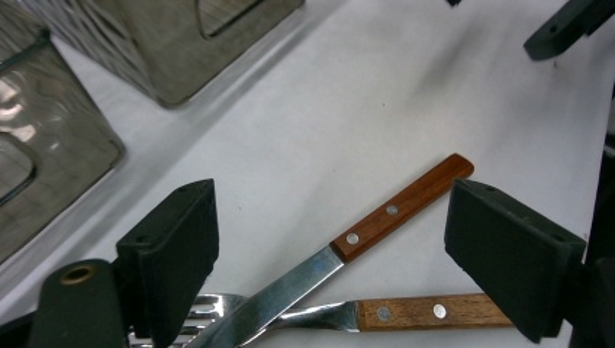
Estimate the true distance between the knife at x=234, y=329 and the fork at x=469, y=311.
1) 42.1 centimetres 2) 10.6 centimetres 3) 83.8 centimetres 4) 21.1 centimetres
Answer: 2
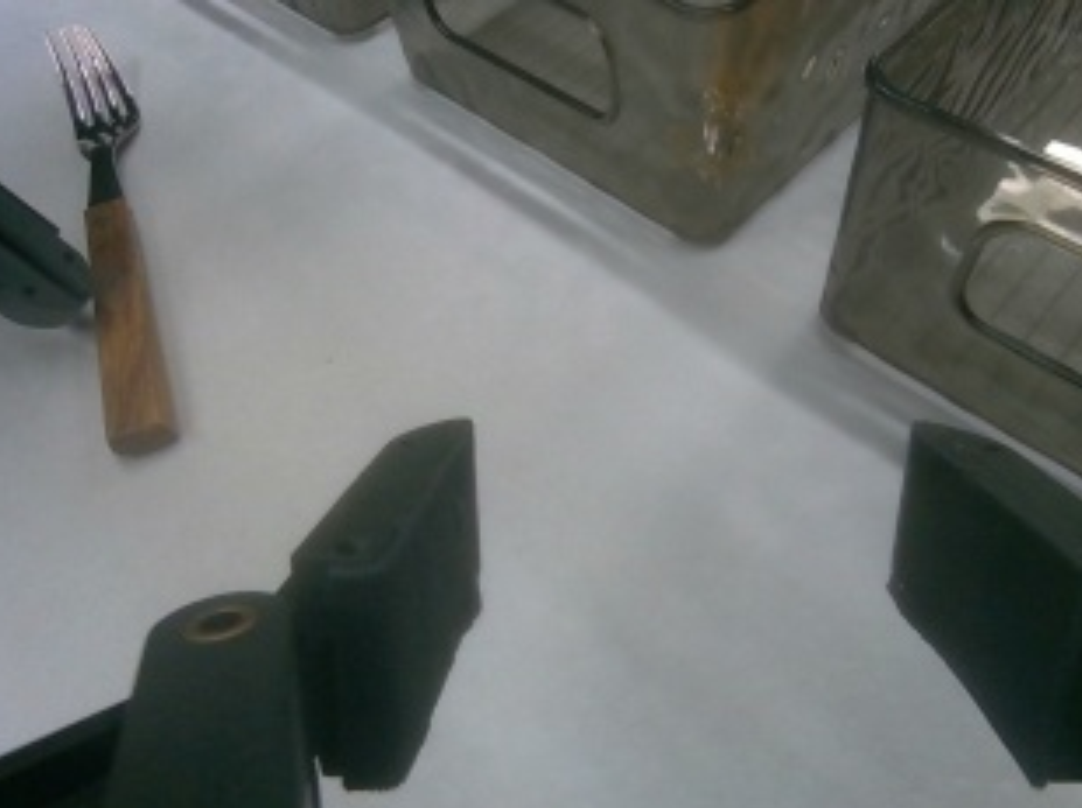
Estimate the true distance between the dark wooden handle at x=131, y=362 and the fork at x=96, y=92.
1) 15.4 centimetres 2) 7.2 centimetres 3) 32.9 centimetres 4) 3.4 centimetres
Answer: 1
